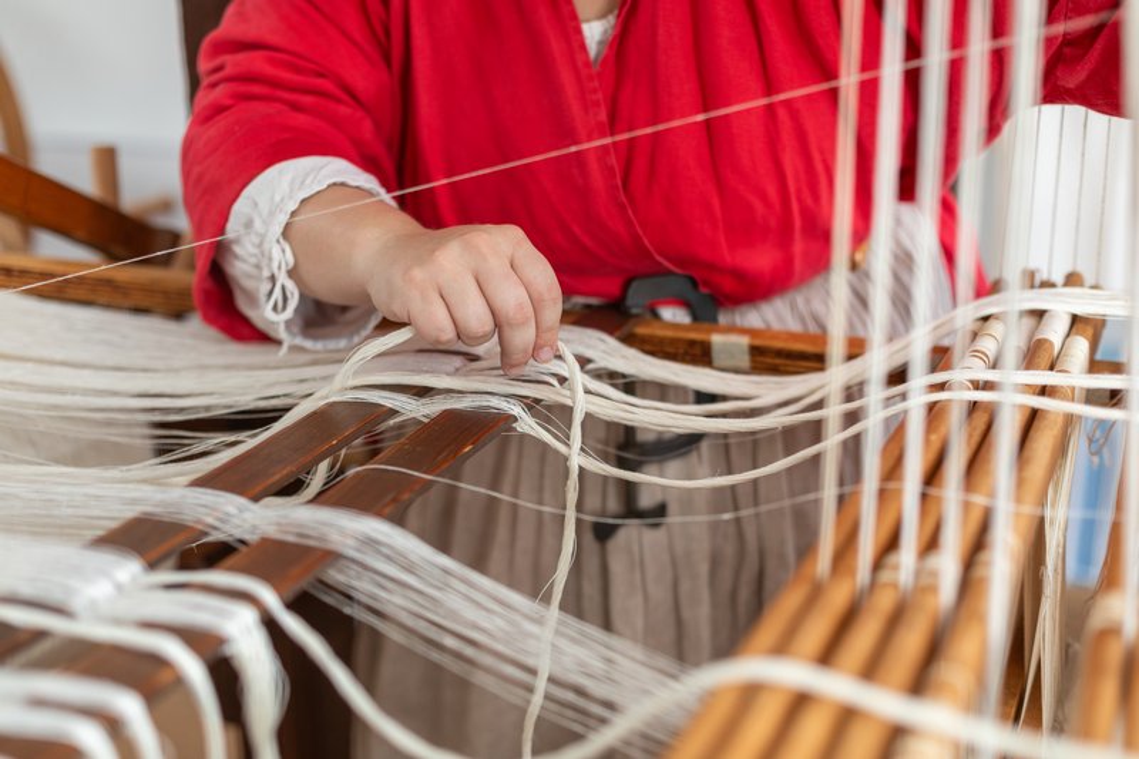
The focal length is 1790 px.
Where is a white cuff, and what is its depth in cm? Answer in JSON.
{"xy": [275, 259], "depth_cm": 111.0}
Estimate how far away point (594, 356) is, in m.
1.102
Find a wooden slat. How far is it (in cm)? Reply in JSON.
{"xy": [759, 345], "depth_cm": 114.1}
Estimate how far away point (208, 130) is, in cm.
117.5
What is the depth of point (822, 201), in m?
1.185
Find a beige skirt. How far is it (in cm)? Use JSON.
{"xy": [637, 561], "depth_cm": 127.8}
